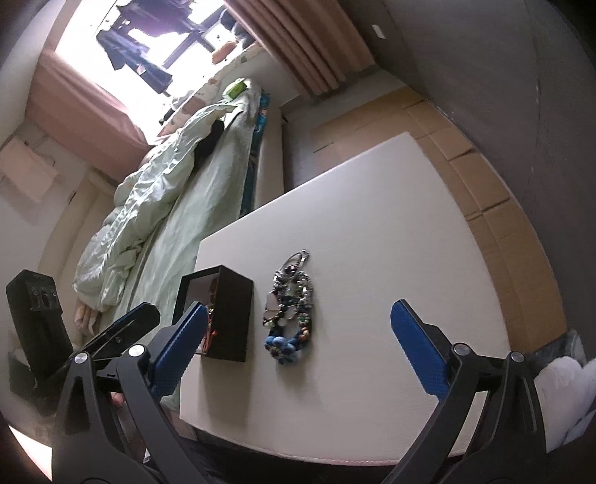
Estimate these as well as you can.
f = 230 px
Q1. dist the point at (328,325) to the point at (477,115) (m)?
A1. The distance is about 0.789 m.

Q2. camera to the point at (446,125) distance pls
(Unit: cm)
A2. Roughly 74.4 cm from the viewpoint.

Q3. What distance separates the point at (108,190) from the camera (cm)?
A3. That's 184.0 cm.

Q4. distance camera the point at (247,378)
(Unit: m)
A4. Maybe 0.238 m.

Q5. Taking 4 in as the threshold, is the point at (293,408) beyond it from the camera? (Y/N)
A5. Y

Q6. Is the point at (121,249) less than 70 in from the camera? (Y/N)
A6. Y

